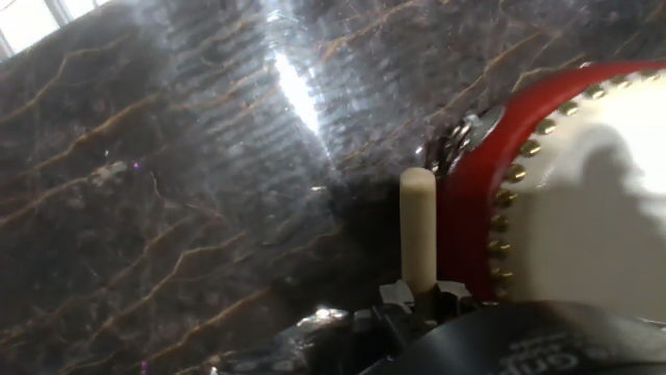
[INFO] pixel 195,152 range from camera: 31cm.
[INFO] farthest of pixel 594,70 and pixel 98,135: Pixel 98,135.
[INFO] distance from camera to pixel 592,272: 21cm.
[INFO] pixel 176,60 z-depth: 31cm.
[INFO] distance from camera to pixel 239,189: 32cm.
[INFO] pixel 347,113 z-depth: 31cm.
